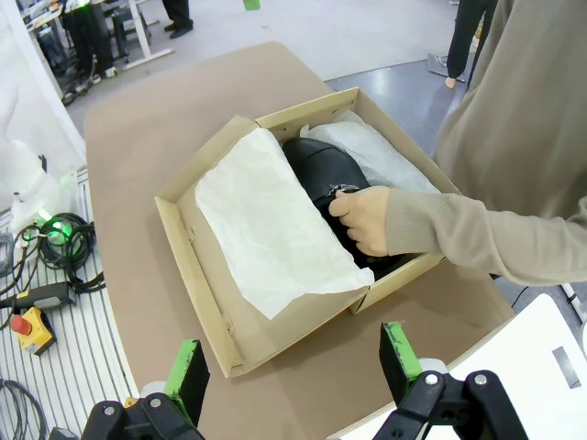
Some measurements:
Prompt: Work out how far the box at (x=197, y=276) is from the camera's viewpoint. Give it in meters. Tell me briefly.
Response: About 0.502 meters from the camera.

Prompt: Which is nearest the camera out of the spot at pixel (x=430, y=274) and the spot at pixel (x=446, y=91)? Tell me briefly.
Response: The spot at pixel (x=430, y=274), by the look of it.

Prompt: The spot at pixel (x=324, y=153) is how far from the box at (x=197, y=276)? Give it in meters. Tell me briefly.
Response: About 0.271 meters.

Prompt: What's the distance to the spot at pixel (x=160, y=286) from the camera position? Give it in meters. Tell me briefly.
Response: Roughly 0.506 meters.

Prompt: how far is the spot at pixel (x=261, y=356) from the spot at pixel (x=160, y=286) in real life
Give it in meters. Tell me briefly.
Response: Straight line: 0.206 meters.

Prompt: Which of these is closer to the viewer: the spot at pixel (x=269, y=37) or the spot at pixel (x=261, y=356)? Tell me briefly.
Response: Looks like the spot at pixel (x=261, y=356).

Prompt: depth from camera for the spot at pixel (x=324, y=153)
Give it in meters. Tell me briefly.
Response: 0.488 meters or so.

